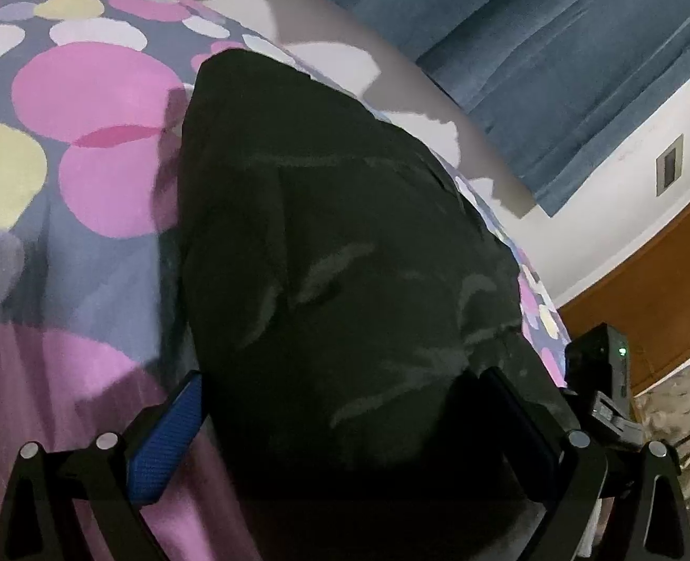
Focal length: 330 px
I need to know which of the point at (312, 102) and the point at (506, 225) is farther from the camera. the point at (506, 225)
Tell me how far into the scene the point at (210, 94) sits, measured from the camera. 7 inches
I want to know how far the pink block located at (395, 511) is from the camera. There isn't a pink block in this view.
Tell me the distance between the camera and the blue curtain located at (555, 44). 21 inches
